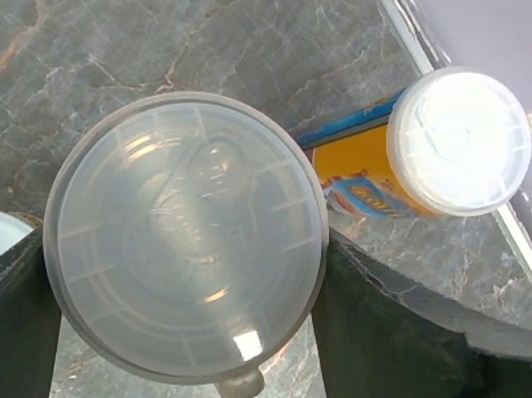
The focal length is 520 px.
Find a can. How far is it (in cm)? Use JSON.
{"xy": [438, 149], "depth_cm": 22.4}
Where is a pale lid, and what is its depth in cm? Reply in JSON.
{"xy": [458, 132], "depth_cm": 22.6}
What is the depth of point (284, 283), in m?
0.123
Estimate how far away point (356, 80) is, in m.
0.372
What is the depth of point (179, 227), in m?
0.121
